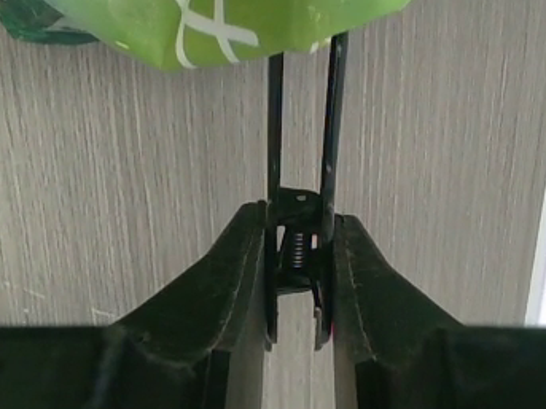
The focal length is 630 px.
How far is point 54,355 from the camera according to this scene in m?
0.04

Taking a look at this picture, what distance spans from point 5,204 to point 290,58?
154mm

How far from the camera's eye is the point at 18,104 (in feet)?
0.90

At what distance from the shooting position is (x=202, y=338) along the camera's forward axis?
0.08 metres

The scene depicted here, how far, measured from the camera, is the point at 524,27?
0.39 metres

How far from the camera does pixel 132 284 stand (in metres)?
0.33

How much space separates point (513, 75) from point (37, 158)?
294 millimetres

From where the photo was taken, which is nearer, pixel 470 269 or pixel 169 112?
pixel 169 112

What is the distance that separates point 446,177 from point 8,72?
266 mm

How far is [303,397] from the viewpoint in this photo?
16.26 inches

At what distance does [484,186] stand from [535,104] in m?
0.07

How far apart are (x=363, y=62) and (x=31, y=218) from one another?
0.19 metres

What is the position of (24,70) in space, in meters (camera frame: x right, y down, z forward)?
(-0.106, -0.058, 0.270)

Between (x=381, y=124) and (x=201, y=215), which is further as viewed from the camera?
(x=381, y=124)

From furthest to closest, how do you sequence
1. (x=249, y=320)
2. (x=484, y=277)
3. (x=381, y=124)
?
(x=484, y=277) > (x=381, y=124) > (x=249, y=320)

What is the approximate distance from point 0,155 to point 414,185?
23.8cm

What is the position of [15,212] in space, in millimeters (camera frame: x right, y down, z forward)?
(-116, 3, 291)

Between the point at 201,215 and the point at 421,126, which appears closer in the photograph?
the point at 201,215

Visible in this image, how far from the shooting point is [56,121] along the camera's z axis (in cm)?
28.4

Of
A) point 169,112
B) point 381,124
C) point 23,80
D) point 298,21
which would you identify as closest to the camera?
point 298,21

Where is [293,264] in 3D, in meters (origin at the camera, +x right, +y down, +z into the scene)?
(0.005, 0.013, 0.135)

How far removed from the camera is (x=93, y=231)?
310 mm

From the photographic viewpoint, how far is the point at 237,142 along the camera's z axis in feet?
1.07
